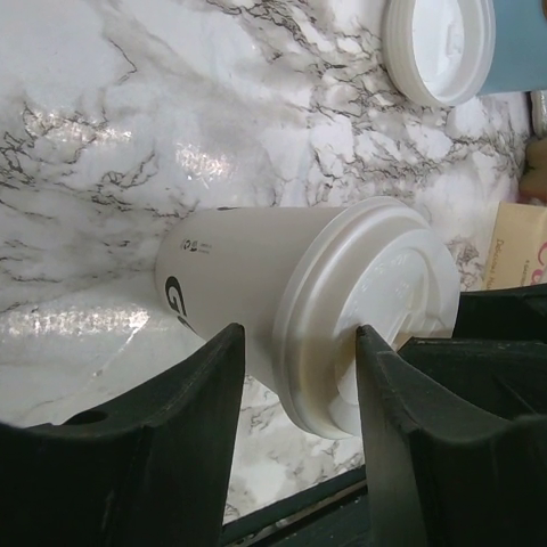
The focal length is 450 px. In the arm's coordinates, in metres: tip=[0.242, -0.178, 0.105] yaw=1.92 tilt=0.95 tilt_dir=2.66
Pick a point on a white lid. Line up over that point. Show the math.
White lid: pixel (437, 40)
Going straight down, the gripper lands at: (298, 335)
Gap right in the picture: about 0.214 m
Gap up in the picture: about 0.133 m
Picture right, in the arm's axes = (cos(yaw), sin(yaw)) = (cos(1.92), sin(1.92)) = (-0.342, 0.940)
Picture up, in the arm's axes = (-sin(yaw), cos(yaw)) = (-0.940, -0.342)
Move = gap right * picture right + gap up * picture up = 0.214 * (-0.342, 0.940) + 0.133 * (-0.940, -0.342) = (-0.198, 0.156) m
Goal = tip + move = (0.242, -0.178) + (-0.198, 0.156) = (0.044, -0.022) m
Length of the move = sqrt((-0.198)^2 + 0.156^2) = 0.252 m
Lined up already (within 0.02 m)? 0.252 >= 0.02, so no
